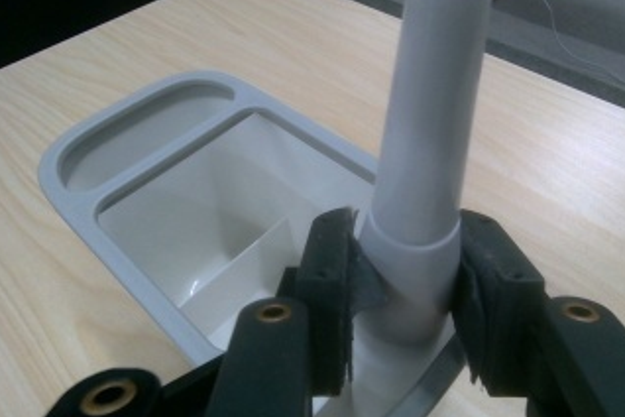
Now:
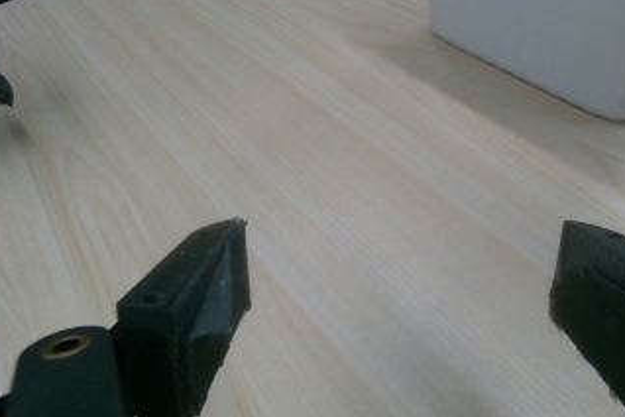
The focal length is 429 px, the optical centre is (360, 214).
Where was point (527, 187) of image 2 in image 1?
out of view
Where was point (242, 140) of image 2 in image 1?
out of view
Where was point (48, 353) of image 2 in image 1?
on the gripper
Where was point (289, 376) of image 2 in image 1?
out of view
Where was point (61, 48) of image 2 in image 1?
out of view
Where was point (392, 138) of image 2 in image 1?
out of view
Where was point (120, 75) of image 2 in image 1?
out of view
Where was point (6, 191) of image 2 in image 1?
out of view
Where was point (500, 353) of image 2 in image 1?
out of view
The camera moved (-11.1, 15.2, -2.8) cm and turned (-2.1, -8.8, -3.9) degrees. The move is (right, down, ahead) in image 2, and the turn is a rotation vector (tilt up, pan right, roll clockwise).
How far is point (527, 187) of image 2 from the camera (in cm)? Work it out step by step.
Match in image 1: out of view, so can't triangulate
Depth ≈ 19.5 cm
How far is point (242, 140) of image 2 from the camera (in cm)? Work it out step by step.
Match in image 1: out of view, so can't triangulate
Depth ≈ 23.3 cm
